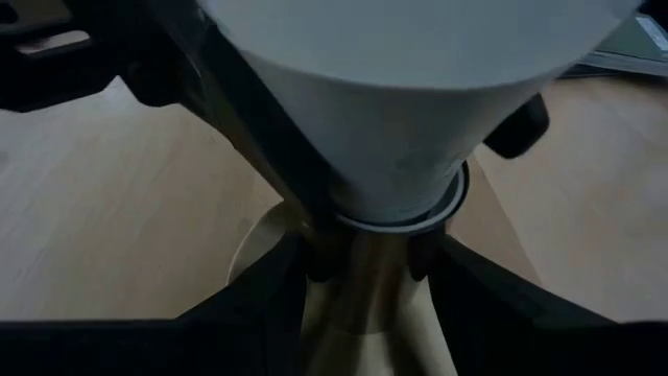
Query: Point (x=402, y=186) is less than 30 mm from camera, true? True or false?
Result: False.
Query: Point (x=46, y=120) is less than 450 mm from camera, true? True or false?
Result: True.
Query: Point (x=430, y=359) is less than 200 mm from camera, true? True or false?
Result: True.
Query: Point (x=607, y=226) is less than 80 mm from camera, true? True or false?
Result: False.
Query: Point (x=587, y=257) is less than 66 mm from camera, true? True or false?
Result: False.
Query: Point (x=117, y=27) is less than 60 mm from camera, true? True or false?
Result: False.
